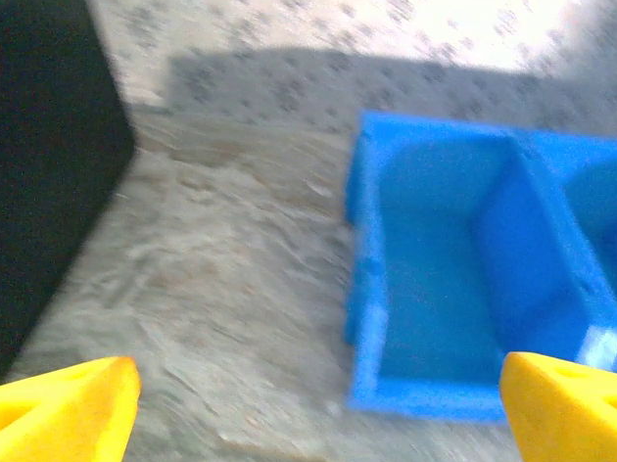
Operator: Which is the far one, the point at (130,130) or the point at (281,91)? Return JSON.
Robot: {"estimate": "point at (281,91)"}
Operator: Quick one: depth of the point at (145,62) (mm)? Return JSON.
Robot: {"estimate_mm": 476}
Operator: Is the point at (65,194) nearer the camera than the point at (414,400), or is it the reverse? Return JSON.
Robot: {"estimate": "point at (414,400)"}
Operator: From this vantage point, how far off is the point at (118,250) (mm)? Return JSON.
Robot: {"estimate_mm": 370}
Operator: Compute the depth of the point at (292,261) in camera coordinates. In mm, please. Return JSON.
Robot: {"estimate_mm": 378}
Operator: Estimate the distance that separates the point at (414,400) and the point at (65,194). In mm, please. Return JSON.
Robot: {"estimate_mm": 315}
